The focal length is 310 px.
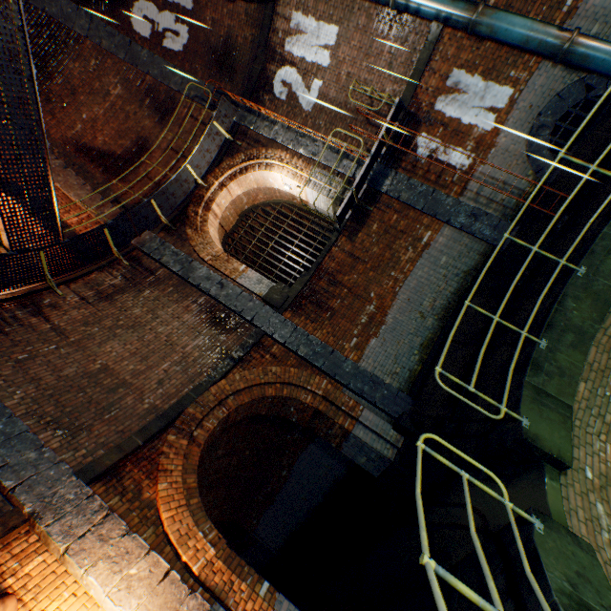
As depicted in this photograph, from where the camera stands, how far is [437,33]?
758cm

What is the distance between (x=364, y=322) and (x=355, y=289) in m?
1.02

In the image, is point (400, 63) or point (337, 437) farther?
point (400, 63)

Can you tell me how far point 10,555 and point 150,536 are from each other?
1.57 meters

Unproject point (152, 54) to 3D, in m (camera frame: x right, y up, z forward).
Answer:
(-5.15, 8.43, 10.27)

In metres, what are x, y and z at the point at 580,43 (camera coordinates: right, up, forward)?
(5.61, 5.33, 6.22)

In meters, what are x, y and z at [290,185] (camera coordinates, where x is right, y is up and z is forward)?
(-0.51, 4.10, 10.46)

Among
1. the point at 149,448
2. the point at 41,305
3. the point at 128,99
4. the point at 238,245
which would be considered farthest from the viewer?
the point at 238,245

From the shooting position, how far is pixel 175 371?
7.11 metres

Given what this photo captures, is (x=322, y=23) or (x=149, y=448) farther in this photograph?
(x=322, y=23)

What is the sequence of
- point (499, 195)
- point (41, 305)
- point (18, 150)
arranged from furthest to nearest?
point (499, 195) > point (41, 305) > point (18, 150)

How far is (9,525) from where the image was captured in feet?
12.5

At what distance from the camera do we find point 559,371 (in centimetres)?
466

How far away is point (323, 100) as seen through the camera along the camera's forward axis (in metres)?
9.43

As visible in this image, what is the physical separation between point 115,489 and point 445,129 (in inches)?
429

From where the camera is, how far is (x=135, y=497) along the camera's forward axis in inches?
191

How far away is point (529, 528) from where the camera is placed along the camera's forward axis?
3029 millimetres

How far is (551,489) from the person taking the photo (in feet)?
12.3

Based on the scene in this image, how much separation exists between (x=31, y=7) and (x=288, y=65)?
7929 mm

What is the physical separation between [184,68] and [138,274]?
24.5 ft

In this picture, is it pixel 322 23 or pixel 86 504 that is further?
pixel 322 23

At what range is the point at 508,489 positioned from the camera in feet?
13.6

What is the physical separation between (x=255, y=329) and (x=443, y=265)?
564cm
